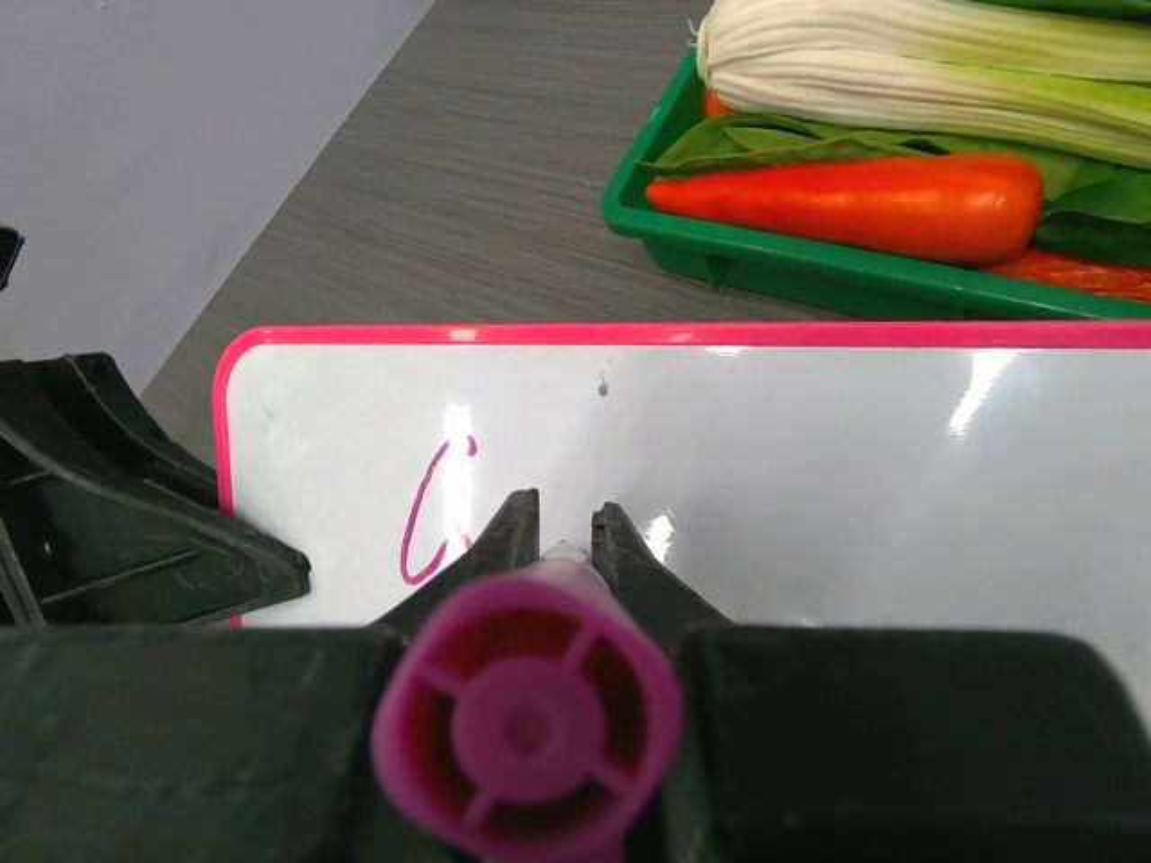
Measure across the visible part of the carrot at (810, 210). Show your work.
Physical size ≈ 16.5 cm
Edges: (659, 210), (1040, 210)
Size in pixels = 1040 − 659 = 381 px
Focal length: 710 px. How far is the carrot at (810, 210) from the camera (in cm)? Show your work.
Depth = focal length × physical size ÷ size in pixels = 710 × 16.5 ÷ 381 = 30.7 cm
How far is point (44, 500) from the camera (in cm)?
21.6
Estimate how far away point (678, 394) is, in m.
0.176
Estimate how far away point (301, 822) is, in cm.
3.2
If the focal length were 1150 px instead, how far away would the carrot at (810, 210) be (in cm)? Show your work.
Depth = focal length × physical size ÷ size in pixels = 1150 × 16.5 ÷ 381 = 49.8 cm
